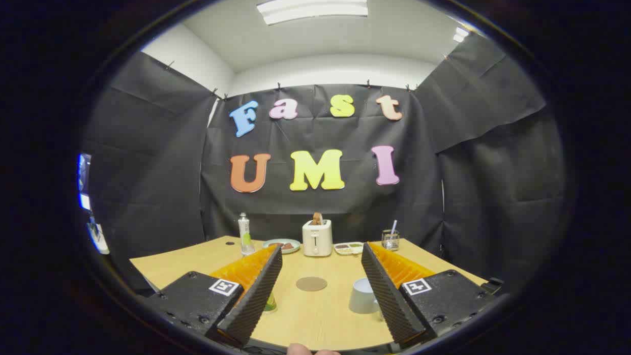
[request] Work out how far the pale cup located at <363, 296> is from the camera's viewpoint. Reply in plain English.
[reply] Approximately 9.0in.
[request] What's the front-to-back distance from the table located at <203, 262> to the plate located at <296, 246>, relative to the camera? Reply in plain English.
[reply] Estimated 13.6in.
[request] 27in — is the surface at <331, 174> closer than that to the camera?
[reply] no
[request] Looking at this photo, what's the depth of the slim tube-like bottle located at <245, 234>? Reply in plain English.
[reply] The camera is 30.0in from the slim tube-like bottle located at <245, 234>.
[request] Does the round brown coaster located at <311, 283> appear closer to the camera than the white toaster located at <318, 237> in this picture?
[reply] yes
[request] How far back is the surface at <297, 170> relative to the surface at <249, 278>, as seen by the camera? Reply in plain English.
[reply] Around 38.4in deeper.
